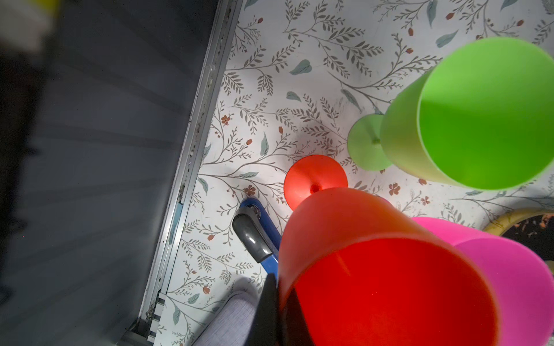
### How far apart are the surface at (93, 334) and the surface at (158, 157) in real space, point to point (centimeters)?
25

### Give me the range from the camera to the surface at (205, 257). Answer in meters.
0.31

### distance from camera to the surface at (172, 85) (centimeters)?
28

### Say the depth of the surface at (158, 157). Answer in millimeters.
296

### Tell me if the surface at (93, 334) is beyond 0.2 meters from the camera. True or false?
True

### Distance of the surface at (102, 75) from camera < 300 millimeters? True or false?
True

